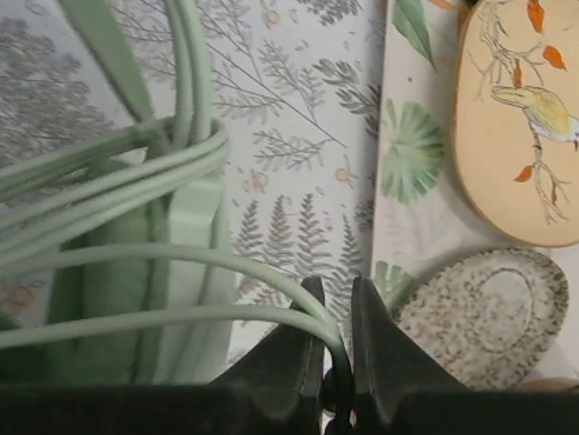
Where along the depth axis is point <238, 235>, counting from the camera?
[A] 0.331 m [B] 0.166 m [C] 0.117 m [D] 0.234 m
A

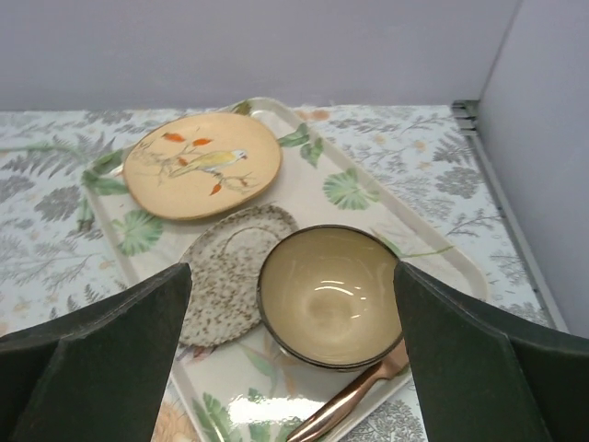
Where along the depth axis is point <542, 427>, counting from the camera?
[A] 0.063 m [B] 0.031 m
A

